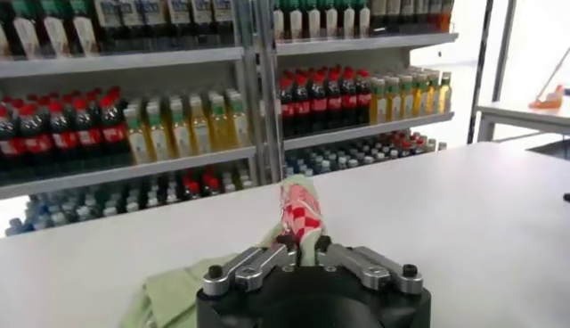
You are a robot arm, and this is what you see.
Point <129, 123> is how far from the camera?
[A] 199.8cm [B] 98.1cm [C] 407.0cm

[B] 98.1cm

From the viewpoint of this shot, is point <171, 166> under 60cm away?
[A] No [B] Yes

[A] No

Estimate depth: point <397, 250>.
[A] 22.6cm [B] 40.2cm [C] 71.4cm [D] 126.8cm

[B] 40.2cm

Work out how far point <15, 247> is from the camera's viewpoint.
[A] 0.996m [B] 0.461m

[B] 0.461m

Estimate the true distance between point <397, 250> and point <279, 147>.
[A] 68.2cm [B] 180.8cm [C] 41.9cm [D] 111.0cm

[A] 68.2cm

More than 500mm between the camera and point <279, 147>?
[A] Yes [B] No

[A] Yes

